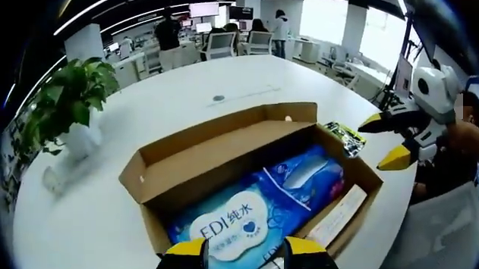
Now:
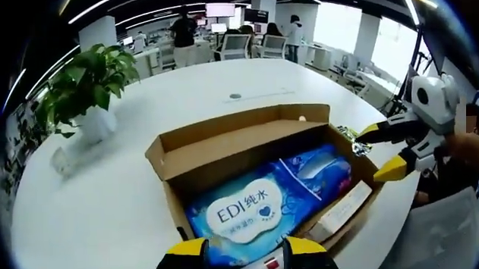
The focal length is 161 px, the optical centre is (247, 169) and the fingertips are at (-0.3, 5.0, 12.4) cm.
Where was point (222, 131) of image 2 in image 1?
[205, 138]
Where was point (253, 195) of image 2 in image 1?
[236, 210]
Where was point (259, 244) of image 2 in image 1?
[246, 261]
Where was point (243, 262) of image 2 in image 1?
out of view
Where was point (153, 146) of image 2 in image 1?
[130, 165]
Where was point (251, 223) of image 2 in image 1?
[235, 240]
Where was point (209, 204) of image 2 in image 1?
[192, 221]
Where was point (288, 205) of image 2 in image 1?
[274, 218]
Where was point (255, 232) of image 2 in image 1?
[240, 249]
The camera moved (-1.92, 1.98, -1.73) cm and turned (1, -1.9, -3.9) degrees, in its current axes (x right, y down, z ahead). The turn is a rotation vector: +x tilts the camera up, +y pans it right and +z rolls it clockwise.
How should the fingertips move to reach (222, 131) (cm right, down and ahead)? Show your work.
In image 1: (205, 138)
Lens distortion: too large to triangulate
Estimated depth ≈ 33.5 cm
Right of the camera ≈ -5.2 cm
Down from the camera ≈ -8.1 cm
From the fingertips = (right, down, depth) - fingertips = (-5.2, -8.1, 33.5) - (-0.3, 5.0, 12.4) = (-4.9, -13.1, 21.1) cm
Between the fingers? no
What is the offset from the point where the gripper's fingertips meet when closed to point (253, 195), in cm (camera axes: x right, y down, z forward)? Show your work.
In image 1: (236, 210)
Lens distortion: too large to triangulate
Estimated depth ≈ 22.2 cm
Right of the camera = (x - centre x) · depth / focal length = (253 - 247) · 22.2 / 161 = 0.8 cm
Down from the camera = (y - centre y) · depth / focal length = (195 - 169) · 22.2 / 161 = 3.6 cm
From the fingertips = (right, down, depth) - fingertips = (0.8, 3.6, 22.2) - (-0.3, 5.0, 12.4) = (1.1, -1.4, 9.8) cm
Between the fingers? no
